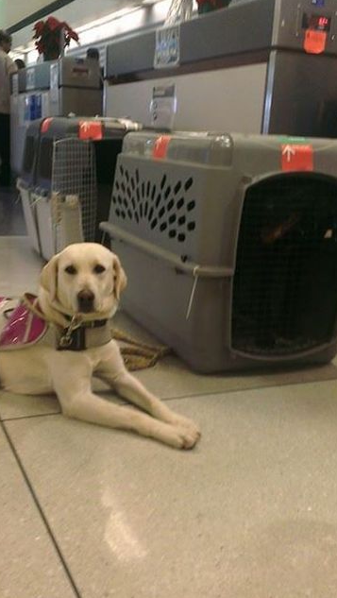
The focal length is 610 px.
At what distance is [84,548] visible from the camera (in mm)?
1098

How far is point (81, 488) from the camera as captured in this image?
4.24 ft

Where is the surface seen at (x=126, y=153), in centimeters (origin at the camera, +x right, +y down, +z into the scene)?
(-16, -56, 235)

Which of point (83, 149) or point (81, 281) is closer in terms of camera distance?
point (81, 281)

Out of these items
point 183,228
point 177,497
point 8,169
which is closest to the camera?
point 177,497

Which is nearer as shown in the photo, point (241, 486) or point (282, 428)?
point (241, 486)

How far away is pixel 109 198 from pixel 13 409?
1.57m

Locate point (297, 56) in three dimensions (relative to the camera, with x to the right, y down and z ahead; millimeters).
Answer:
(552, -1035, 2620)

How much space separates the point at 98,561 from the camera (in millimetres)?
1065

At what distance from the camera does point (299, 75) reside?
2642 millimetres

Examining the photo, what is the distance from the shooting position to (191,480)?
1344 millimetres

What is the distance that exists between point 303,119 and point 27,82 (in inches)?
191

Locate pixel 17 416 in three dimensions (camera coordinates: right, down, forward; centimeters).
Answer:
(-40, 31, 162)

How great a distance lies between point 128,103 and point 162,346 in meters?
2.64

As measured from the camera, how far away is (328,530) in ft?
3.93

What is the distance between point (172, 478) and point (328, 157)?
1.06 meters

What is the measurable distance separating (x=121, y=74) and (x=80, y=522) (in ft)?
12.5

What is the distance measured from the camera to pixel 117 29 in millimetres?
10426

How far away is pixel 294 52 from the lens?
2612 millimetres

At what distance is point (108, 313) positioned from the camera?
1633 mm

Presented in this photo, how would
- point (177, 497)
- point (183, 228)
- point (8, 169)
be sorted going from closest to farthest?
point (177, 497), point (183, 228), point (8, 169)

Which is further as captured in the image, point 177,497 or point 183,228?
point 183,228

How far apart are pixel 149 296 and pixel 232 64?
1.37 metres
